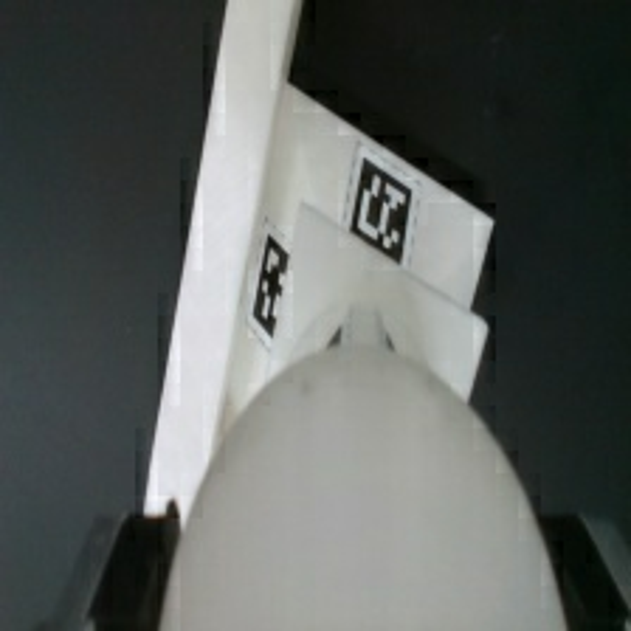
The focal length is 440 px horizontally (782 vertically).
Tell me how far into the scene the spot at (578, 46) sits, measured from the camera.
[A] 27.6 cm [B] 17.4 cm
[B] 17.4 cm
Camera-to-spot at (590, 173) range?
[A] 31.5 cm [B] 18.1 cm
[B] 18.1 cm
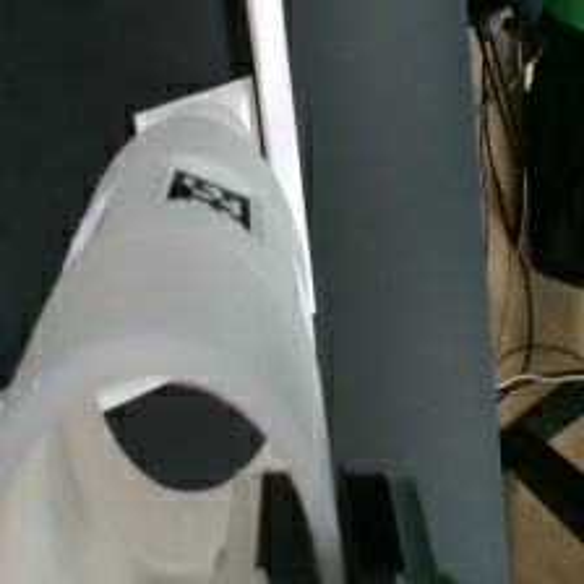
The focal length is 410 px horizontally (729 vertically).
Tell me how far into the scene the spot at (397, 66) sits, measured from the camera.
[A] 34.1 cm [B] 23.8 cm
[A] 34.1 cm
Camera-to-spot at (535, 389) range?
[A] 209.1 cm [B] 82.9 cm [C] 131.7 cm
[C] 131.7 cm
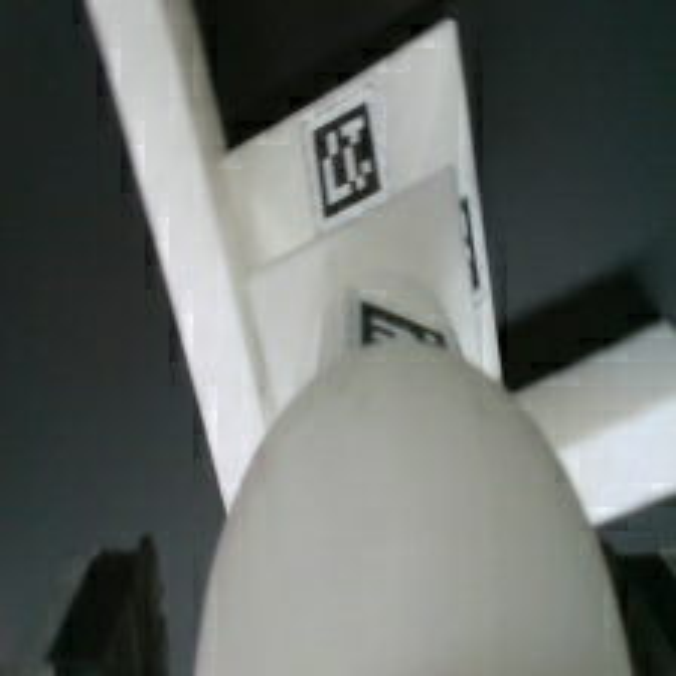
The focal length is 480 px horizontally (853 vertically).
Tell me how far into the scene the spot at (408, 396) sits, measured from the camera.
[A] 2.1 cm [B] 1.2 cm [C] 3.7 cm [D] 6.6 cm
[D] 6.6 cm
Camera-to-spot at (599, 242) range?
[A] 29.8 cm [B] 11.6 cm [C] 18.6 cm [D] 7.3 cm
[C] 18.6 cm
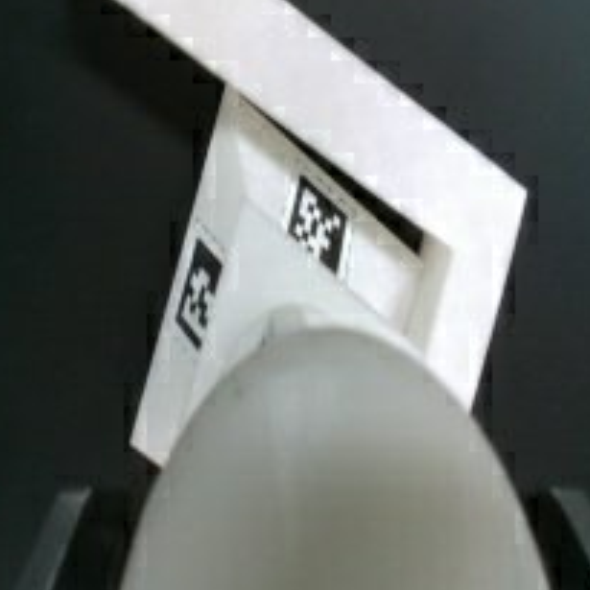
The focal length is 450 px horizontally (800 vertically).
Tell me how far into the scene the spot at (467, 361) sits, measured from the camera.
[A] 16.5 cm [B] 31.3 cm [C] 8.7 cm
[A] 16.5 cm
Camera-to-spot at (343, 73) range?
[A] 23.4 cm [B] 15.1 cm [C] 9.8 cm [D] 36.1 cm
[B] 15.1 cm
